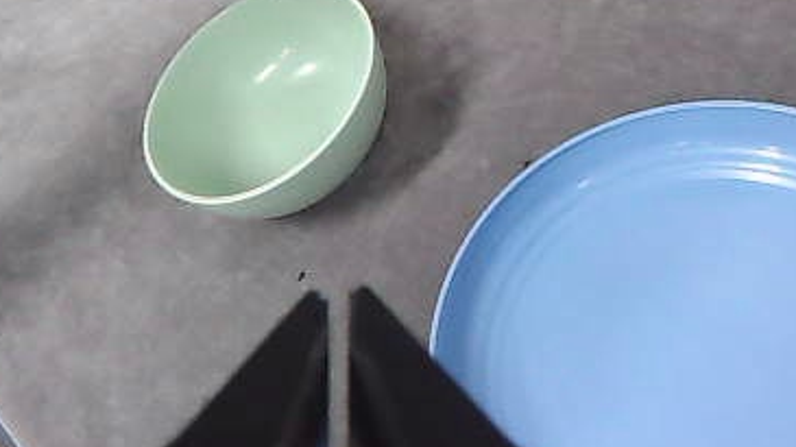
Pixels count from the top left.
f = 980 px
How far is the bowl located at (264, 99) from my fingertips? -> 0.438 meters.
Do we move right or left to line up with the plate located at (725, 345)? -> Right.
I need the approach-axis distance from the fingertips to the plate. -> 0.194 meters.
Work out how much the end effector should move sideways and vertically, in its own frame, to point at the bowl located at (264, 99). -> Left 0.039 meters, down 0.137 meters.
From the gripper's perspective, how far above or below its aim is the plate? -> Down 0.144 meters.
